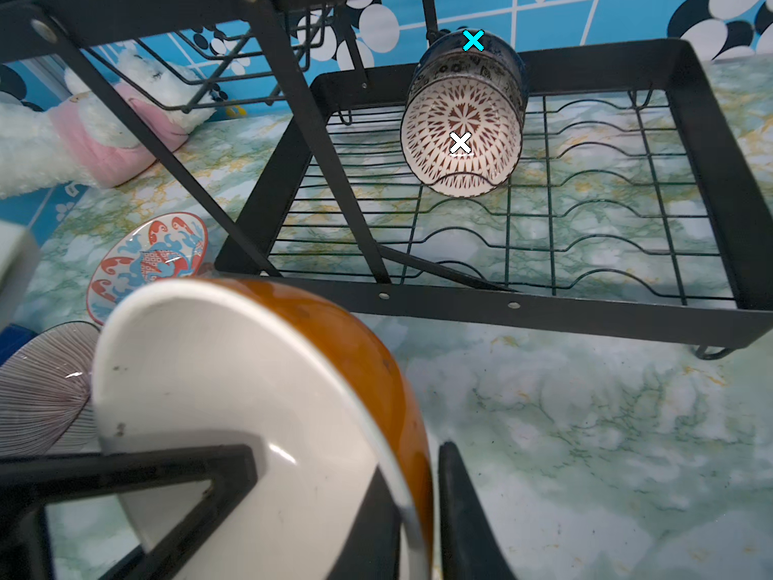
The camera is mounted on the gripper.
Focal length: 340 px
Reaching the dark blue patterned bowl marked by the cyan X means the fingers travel 5.5 cm to the right, 12.2 cm up and 30.6 cm forward.
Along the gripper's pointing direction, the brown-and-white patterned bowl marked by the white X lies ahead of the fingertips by 29.6 cm.
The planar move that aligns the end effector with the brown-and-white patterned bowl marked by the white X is 4.8 cm to the right and 4.0 cm up.
